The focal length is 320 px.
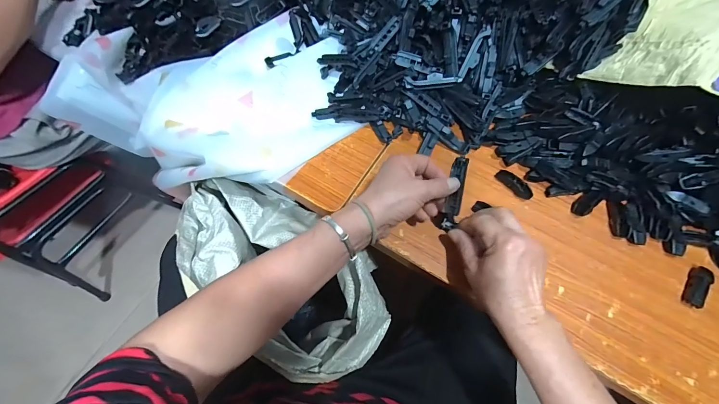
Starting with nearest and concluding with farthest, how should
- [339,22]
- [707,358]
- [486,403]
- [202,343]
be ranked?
[202,343]
[707,358]
[486,403]
[339,22]

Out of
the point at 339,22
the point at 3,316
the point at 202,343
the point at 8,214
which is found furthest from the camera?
the point at 3,316

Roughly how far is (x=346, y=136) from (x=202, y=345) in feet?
1.059

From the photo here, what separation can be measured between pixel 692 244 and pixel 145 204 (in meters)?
1.308

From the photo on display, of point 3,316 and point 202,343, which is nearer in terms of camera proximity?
point 202,343

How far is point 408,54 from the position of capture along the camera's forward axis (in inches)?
17.36

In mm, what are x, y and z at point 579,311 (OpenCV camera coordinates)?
(254, 126, 367)

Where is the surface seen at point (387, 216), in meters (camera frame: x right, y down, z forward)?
(0.029, 0.015, 0.330)

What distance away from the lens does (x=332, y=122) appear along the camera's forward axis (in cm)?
48.2

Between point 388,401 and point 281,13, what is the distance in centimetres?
60.6

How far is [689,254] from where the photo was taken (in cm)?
39.2

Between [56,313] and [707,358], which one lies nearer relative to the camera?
[707,358]

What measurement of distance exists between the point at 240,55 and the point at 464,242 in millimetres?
430

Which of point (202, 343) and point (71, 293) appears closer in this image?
point (202, 343)

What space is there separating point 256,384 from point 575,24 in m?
0.624

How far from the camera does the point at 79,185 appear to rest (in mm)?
767

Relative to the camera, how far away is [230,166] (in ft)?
1.458

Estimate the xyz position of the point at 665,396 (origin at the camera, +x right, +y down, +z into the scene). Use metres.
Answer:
(0.317, 0.201, 0.329)

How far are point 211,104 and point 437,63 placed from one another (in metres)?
0.329

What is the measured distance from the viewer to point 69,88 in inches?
17.85

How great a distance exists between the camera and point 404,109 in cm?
44.1

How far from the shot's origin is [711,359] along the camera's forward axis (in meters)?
0.345

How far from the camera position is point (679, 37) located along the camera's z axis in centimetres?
37.8
